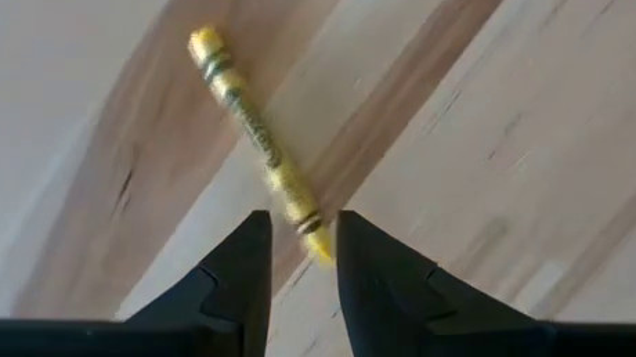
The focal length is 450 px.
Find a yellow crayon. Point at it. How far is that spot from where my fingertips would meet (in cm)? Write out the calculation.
Where the fingertips would meet: at (308, 234), depth ≈ 11.0 cm
Yellow crayon: at (226, 82), depth ≈ 14.3 cm
Ahead = object depth - fingertip depth = 14.3 - 11.0 = 3.3 cm
Right of the fingertips ≈ -2.3 cm
Down from the fingertips ≈ -4.3 cm
Distance = sqrt(ahead^2 + right^2 + down^2) = sqrt(3.3^2 + (-2.3)^2 + (-4.3)^2) = 5.9 cm
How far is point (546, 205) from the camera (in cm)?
16.2
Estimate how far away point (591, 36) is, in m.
0.149
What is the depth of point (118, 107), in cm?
14.4
